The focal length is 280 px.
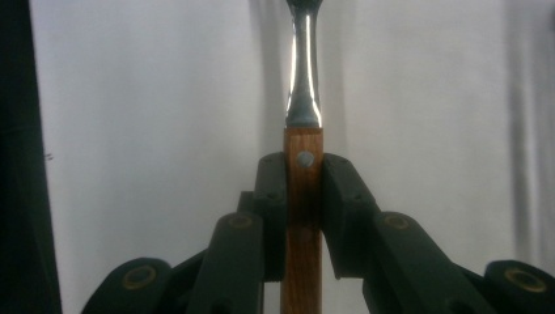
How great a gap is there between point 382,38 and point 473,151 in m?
0.068

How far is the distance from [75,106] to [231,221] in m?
0.102

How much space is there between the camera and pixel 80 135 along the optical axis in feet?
0.410

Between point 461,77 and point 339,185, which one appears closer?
point 339,185

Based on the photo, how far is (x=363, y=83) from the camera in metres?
0.130

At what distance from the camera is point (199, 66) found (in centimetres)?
12.6

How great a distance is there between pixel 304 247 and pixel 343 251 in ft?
0.068

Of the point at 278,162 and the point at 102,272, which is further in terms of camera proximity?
the point at 102,272

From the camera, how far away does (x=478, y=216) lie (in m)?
0.135

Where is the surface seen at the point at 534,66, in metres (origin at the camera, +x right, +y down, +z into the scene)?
(0.121, -0.043, 0.132)

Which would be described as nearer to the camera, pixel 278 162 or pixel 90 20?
pixel 278 162

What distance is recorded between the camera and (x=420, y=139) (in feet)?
0.433

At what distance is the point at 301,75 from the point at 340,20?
0.053m

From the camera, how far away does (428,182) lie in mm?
133

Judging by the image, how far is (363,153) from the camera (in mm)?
131

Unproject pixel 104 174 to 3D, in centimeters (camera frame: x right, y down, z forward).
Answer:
(-7.7, 0.7, 12.6)

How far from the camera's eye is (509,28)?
0.430 feet

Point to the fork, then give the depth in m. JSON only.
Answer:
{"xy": [303, 182], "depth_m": 0.091}
